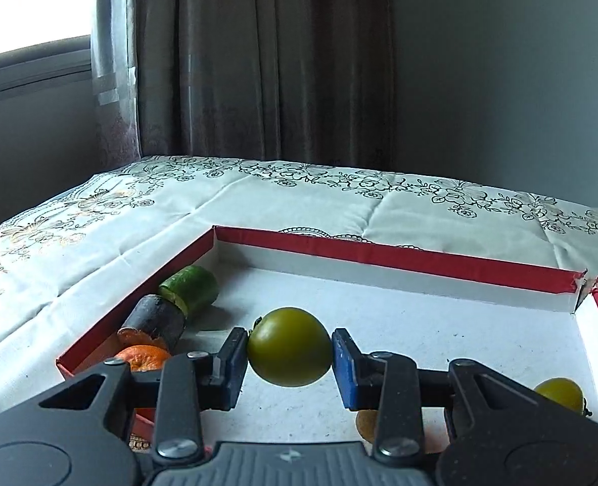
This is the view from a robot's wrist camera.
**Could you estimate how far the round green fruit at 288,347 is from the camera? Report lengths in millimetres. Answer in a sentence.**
Relative to the camera, the round green fruit at 288,347 sits at a depth of 123 mm.

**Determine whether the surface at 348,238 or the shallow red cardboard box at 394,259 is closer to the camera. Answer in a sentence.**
Looking at the surface at 348,238 and the shallow red cardboard box at 394,259, what sits nearer the lens is the shallow red cardboard box at 394,259.

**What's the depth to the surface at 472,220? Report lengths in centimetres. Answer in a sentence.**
The z-distance from the camera to the surface at 472,220 is 41 cm.

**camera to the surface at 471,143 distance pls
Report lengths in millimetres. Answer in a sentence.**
The surface at 471,143 has a depth from the camera of 1028 mm.

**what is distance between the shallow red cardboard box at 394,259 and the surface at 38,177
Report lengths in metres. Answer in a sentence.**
Between the shallow red cardboard box at 394,259 and the surface at 38,177, the distance is 0.83 m.

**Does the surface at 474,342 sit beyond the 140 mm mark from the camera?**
Yes.

